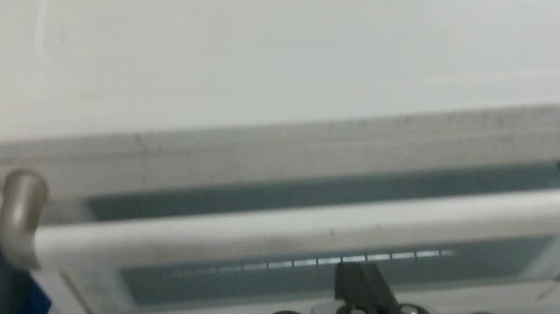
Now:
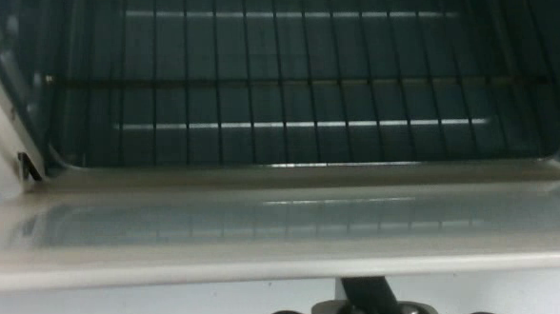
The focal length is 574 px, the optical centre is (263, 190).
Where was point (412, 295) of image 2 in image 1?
out of view
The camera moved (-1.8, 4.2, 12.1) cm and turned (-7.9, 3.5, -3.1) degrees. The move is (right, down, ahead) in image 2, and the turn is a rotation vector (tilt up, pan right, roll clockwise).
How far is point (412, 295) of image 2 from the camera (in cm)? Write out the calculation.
Match in image 1: out of view, so can't triangulate
Estimated depth ~ 41.5 cm
